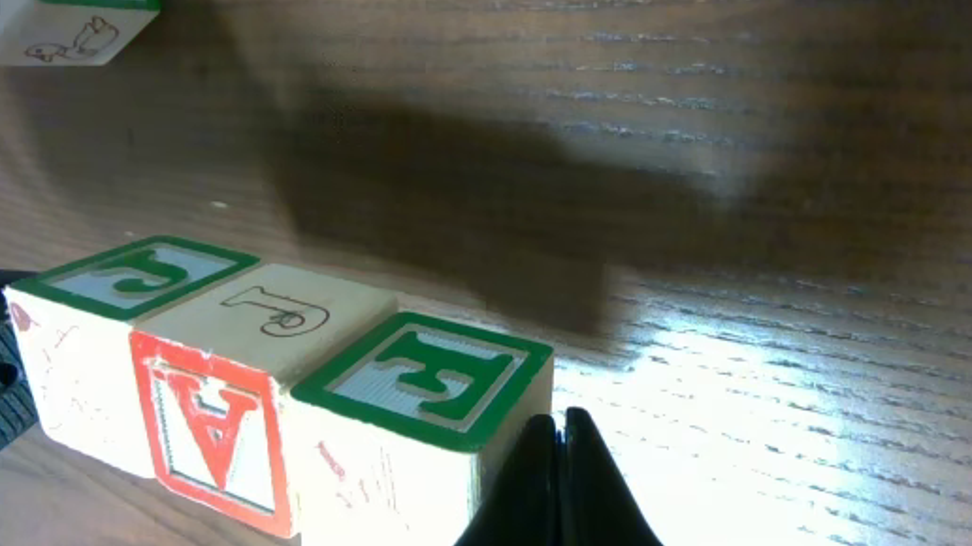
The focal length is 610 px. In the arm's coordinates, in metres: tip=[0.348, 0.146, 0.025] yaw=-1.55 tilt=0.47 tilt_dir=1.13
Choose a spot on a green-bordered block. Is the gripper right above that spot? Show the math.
Green-bordered block: pixel (80, 305)
Spot straight below the gripper: (611, 375)
Gap right in the picture ≈ -0.070 m
Gap up in the picture ≈ 0.022 m
Picture right, in the arm's axes = (cos(yaw), sin(yaw)) = (cos(-1.55), sin(-1.55)) = (0.021, -1.000)
Picture up, in the arm's axes = (-sin(yaw), cos(yaw)) = (1.000, 0.021)
Move = gap right × picture right + gap up × picture up = -0.070 × (0.021, -1.000) + 0.022 × (1.000, 0.021) = (0.021, 0.070) m
New position = tip + move = (0.348, 0.146) + (0.021, 0.070) = (0.369, 0.216) m
Distance to move = √(0.021² + 0.070²) = 0.073 m
Lined up (within 0.02 m)? 0.073 ≥ 0.02, so no
